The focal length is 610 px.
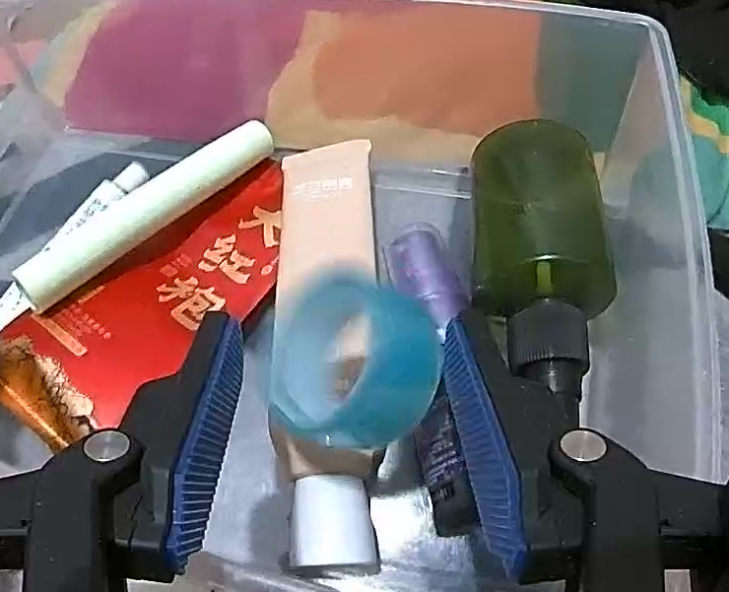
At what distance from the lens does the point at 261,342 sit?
0.190 metres

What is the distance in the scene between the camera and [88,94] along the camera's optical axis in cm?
22.7

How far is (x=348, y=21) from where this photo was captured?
0.562ft

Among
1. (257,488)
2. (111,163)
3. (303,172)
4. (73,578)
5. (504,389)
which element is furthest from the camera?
(111,163)

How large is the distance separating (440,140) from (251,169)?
0.070 meters

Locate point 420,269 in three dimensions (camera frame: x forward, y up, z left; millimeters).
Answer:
(175, 7, -16)

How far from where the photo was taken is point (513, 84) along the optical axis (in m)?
0.178

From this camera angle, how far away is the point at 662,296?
0.403 feet

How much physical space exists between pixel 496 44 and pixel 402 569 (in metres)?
0.151

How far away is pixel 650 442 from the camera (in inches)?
4.52

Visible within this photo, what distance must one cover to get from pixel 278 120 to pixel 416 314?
12.7cm

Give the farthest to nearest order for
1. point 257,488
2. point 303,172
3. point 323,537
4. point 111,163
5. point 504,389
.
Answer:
point 111,163
point 303,172
point 257,488
point 323,537
point 504,389

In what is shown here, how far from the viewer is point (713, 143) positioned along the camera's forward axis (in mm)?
377

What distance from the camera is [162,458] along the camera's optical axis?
0.080 meters

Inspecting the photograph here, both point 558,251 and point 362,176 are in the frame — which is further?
point 362,176

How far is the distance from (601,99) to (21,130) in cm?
23.4

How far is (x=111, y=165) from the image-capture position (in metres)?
0.235

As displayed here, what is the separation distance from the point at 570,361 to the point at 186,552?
107 millimetres

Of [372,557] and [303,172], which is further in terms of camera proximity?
[303,172]

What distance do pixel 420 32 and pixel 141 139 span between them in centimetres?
13.3

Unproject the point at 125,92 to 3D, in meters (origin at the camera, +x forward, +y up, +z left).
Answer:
(0.221, 0.079, 0.096)

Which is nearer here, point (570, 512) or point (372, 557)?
point (570, 512)

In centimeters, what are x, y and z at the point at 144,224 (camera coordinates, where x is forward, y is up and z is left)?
(18.4, 2.1, 7.0)
